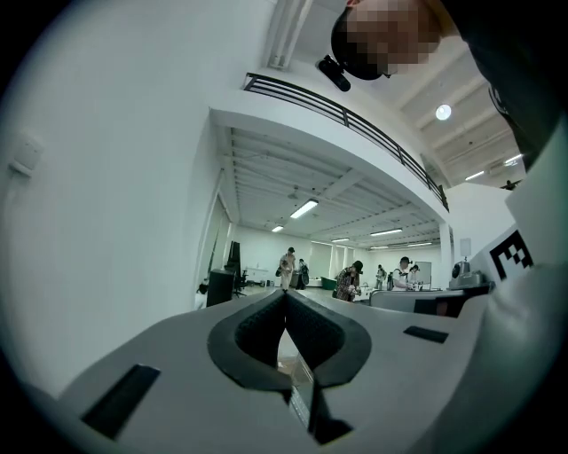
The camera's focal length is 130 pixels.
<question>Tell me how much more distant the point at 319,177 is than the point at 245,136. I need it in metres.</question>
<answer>0.68</answer>
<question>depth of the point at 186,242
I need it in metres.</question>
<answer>1.28</answer>
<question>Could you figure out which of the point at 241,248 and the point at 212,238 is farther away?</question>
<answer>point at 241,248</answer>
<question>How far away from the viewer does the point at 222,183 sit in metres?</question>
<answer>2.43</answer>
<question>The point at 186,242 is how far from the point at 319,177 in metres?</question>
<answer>2.21</answer>
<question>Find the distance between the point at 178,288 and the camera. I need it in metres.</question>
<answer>1.14</answer>
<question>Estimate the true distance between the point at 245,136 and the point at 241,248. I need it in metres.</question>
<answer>4.94</answer>
